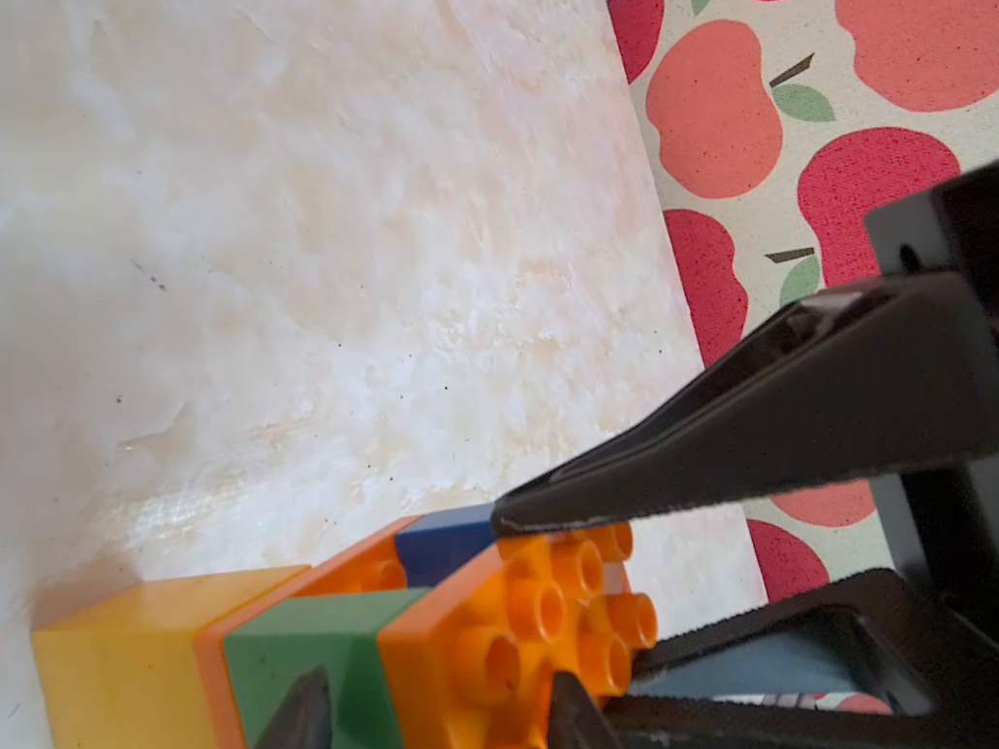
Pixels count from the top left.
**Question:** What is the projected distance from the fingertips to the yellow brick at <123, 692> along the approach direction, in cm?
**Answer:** 3.2

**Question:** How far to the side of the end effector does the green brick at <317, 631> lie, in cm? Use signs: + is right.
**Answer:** -1.9

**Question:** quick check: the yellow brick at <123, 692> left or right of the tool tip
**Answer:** left

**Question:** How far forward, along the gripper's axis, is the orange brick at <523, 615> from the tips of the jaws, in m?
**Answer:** 0.010

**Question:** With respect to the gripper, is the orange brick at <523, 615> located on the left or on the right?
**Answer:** right

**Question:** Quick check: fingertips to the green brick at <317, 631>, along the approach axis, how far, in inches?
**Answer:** 0.4

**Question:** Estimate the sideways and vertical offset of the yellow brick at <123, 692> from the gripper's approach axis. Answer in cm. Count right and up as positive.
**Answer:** -6.9, -4.2

